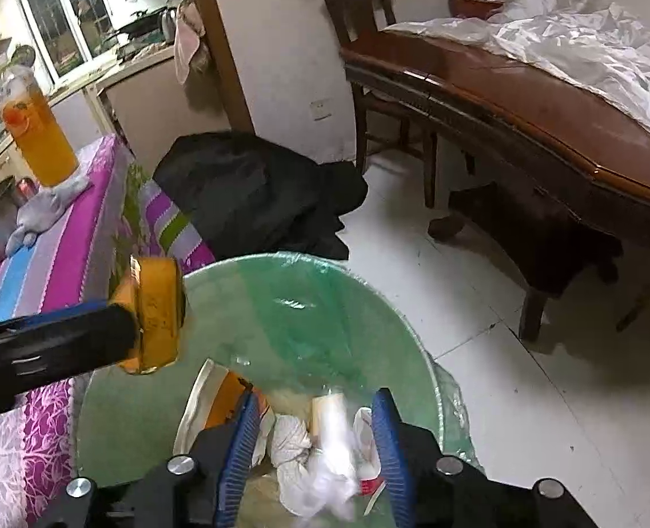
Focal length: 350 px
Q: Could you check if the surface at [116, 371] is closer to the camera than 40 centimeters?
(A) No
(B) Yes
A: (B) Yes
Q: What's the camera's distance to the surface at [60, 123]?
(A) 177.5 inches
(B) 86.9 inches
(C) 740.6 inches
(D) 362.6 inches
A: (B) 86.9 inches
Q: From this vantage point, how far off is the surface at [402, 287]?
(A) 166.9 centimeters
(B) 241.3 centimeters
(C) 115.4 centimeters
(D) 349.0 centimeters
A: (C) 115.4 centimeters
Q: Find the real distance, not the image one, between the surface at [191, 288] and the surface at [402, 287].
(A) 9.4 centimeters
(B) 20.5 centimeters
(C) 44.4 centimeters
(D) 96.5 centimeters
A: (D) 96.5 centimeters
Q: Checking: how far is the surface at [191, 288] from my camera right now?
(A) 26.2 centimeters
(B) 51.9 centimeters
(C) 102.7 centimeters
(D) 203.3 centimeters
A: (A) 26.2 centimeters
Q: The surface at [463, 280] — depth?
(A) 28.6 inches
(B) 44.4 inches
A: (B) 44.4 inches
